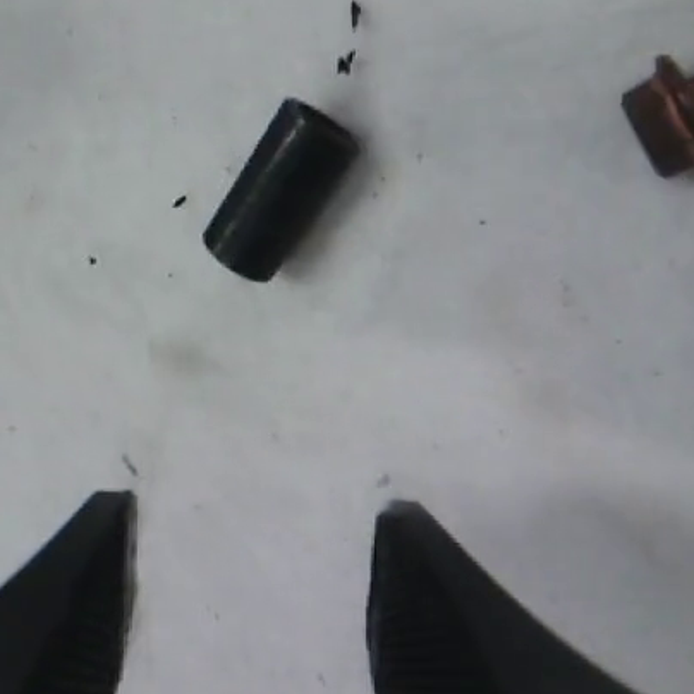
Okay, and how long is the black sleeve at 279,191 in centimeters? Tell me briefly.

The longest side of the black sleeve at 279,191 is approximately 4 centimeters.

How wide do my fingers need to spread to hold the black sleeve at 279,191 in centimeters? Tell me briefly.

The estimated width of the black sleeve at 279,191 is 2 centimeters.

